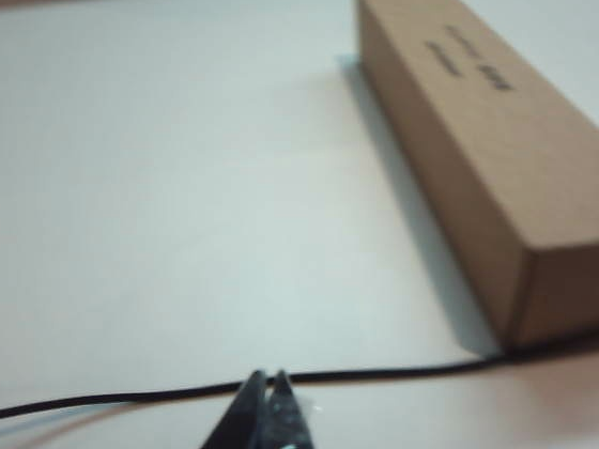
Looking down the gripper's axis, the fingertips are behind the long brown cardboard box at [539, 202] by 10.0 centimeters.
Compared with the jaws, the long brown cardboard box at [539, 202] is off to the right.
